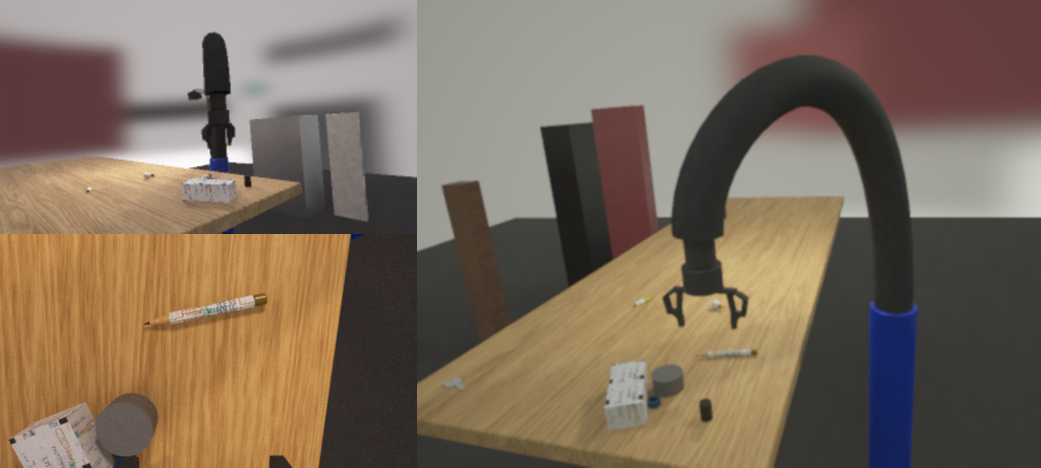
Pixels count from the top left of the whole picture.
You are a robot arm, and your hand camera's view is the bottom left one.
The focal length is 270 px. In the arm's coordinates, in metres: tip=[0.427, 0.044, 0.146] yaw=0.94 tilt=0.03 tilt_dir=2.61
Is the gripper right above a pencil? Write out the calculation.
Pencil: pixel (211, 309)
Spot straight below the gripper: (204, 402)
Error right in the image ~ 0.006 m
Error up in the image ~ 0.091 m
Image right, in the arm's axes = (cos(yaw), sin(yaw)) = (cos(0.94), sin(0.94)) = (0.590, 0.808)
Image up, in the arm's axes = (-sin(yaw), cos(yaw)) = (-0.808, 0.590)
Move = error right * image right + error up * image up = 0.006 * (0.590, 0.808) + 0.091 * (-0.808, 0.590) = (-0.070, 0.059) m
New position = tip + move = (0.427, 0.044) + (-0.070, 0.059) = (0.357, 0.103) m
Distance to move = sqrt((-0.070)**2 + 0.059**2) = 0.092 m
Lined up (within 0.02 m)? 0.092 >= 0.02, so no
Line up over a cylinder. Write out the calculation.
Cylinder: pixel (127, 425)
Spot straight below the gripper: (204, 402)
Error right in the image ~ -0.068 m
Error up in the image ~ -0.010 m
Image right, in the arm's axes = (cos(yaw), sin(yaw)) = (cos(0.94), sin(0.94)) = (0.590, 0.808)
Image up, in the arm's axes = (-sin(yaw), cos(yaw)) = (-0.808, 0.590)
Move = error right * image right + error up * image up = -0.068 * (0.590, 0.808) + (-0.010) * (-0.808, 0.590) = (-0.032, -0.061) m
New position = tip + move = (0.427, 0.044) + (-0.032, -0.061) = (0.395, -0.017) m
Distance to move = sqrt((-0.032)**2 + (-0.061)**2) = 0.069 m
Lined up to begin with (within 0.02 m)? 0.069 >= 0.02, so no
